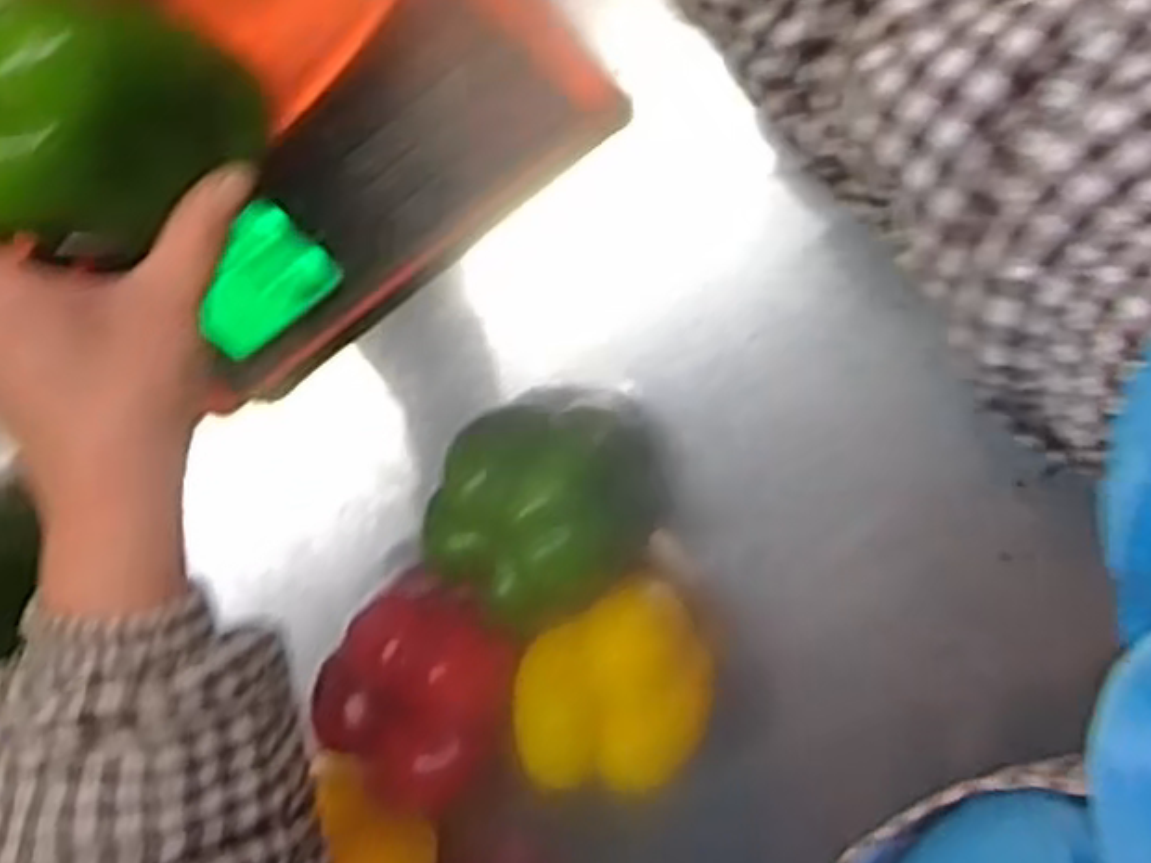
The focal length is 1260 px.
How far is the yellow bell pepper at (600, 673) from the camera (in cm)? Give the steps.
Endpoints: (637, 577), (637, 798)
True size ≈ 8.7 cm
Size in pixels = 798 - 577 = 221 px
Depth = focal length · true size / size in pixels = 1260 · 8.7 / 221 = 49.6 cm
